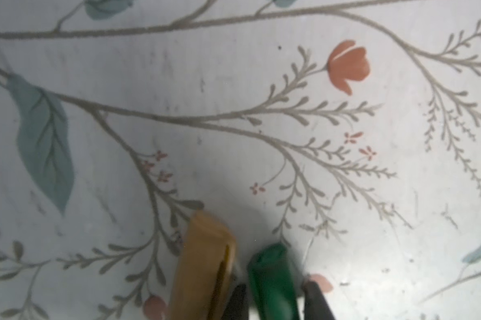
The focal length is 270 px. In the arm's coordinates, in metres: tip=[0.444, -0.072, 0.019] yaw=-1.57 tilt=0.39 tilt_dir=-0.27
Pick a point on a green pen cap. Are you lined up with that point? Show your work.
Green pen cap: pixel (275, 303)
Spot straight below the gripper: (272, 300)
Gap right in the picture ≈ 0.001 m
Gap up in the picture ≈ 0.003 m
Picture right, in the arm's axes = (cos(yaw), sin(yaw)) = (cos(-1.57), sin(-1.57)) = (0.001, -1.000)
Picture up, in the arm's axes = (-sin(yaw), cos(yaw)) = (1.000, 0.001)
Move = gap right × picture right + gap up × picture up = 0.001 × (0.001, -1.000) + 0.003 × (1.000, 0.001) = (0.003, -0.001) m
New position = tip + move = (0.444, -0.072) + (0.003, -0.001) = (0.447, -0.073) m
Distance to move = √(0.003² + (-0.001)²) = 0.003 m
Lined up (within 0.02 m)? 0.003 < 0.02, so yes
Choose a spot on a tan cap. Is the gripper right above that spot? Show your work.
Tan cap: pixel (198, 295)
Spot straight below the gripper: (272, 300)
Gap right in the picture ≈ -0.023 m
Gap up in the picture ≈ 0.007 m
Picture right, in the arm's axes = (cos(yaw), sin(yaw)) = (cos(-1.57), sin(-1.57)) = (0.001, -1.000)
Picture up, in the arm's axes = (-sin(yaw), cos(yaw)) = (1.000, 0.001)
Move = gap right × picture right + gap up × picture up = -0.023 × (0.001, -1.000) + 0.007 × (1.000, 0.001) = (0.007, 0.023) m
New position = tip + move = (0.444, -0.072) + (0.007, 0.023) = (0.451, -0.049) m
Distance to move = √(0.007² + 0.023²) = 0.024 m
Lined up (within 0.02 m)? 0.024 ≥ 0.02, so no
